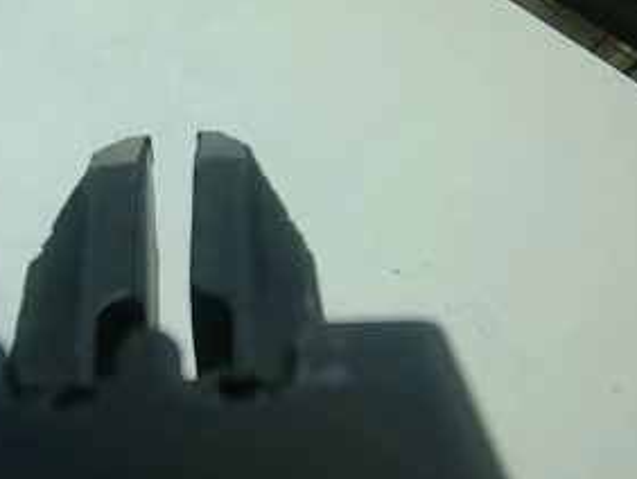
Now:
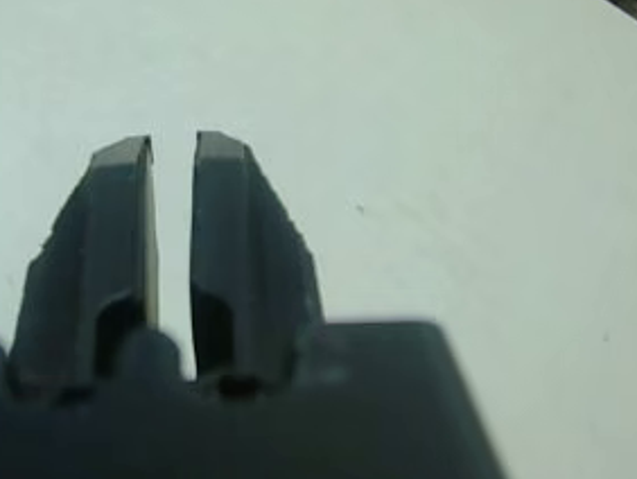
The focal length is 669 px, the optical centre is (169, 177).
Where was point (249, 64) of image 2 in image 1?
[291, 134]
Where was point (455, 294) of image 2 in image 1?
[489, 352]
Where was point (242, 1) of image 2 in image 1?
[279, 72]
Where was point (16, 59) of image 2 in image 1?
[90, 136]
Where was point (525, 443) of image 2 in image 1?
out of view
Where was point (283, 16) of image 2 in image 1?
[316, 86]
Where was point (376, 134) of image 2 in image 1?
[407, 199]
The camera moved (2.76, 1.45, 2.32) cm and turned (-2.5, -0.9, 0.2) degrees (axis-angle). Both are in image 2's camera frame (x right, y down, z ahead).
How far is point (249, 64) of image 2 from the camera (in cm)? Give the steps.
Match in image 1: (291, 134)
Lens distortion: small
With the camera's turn undone = (291, 134) rotated by (2.5, 0.9, -0.2) degrees = (302, 104)
Disparity in x = 302 - 249 = 53 px
Pixels from centre = 302 - 169 = 133 px
Depth = (focal length × move right - pixels from centre × move ahead) / disparity = (669 × 2.76 - 133 × 2.32) / 53 = (1846.44 - 308.56) / 53 = 1537.88 / 53 = 29.0 cm
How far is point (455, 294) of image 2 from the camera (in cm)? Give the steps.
Match in image 1: (489, 352)
Lens distortion: small
With the camera's turn undone = (489, 352) rotated by (2.5, 0.9, -0.2) degrees = (499, 321)
Disparity in x = 499 - 455 = 44 px
Pixels from centre = 499 - 169 = 330 px
Depth = (focal length × move right - pixels from centre × move ahead) / disparity = (669 × 2.76 - 330 × 2.32) / 44 = (1846.44 - 765.6) / 44 = 1080.84 / 44 = 24.6 cm
